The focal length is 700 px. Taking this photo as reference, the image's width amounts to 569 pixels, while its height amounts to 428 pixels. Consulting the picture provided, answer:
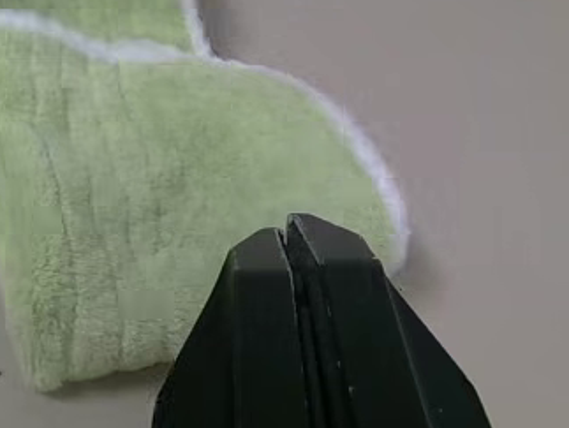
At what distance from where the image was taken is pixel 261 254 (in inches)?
3.17

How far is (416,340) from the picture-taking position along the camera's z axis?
0.07 m

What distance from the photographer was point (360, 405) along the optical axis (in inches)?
2.44

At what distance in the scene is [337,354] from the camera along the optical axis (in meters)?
0.07

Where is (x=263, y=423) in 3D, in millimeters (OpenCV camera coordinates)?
(-2, 18, 60)

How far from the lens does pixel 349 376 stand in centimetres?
6.4

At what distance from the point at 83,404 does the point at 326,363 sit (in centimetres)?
10.7

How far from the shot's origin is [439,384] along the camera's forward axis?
0.07 m

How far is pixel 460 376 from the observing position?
6.9 centimetres

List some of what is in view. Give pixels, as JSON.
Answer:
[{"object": "towel", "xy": [125, 155]}]

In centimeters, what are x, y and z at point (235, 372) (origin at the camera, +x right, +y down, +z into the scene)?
(-0.5, 1.5, 6.4)

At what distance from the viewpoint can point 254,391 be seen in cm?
6.3
